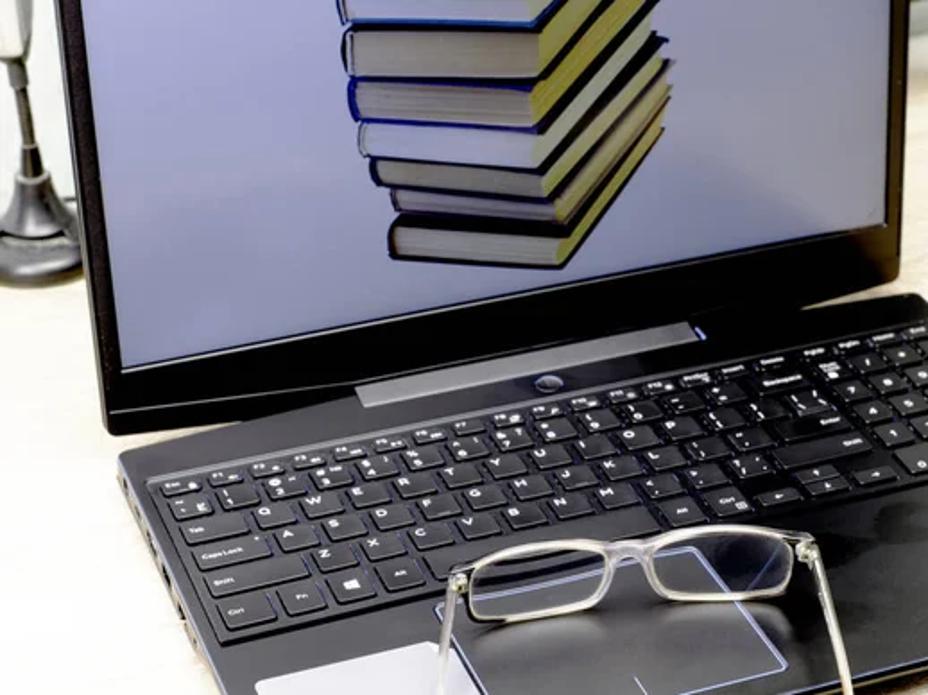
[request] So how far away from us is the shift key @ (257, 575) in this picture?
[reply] Approximately 891 millimetres.
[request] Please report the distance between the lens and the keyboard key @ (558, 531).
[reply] Close to 922 millimetres.
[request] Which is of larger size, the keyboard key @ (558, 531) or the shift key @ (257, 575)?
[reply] It'd be the keyboard key.
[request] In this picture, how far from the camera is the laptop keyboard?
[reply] Estimated at 945 millimetres.
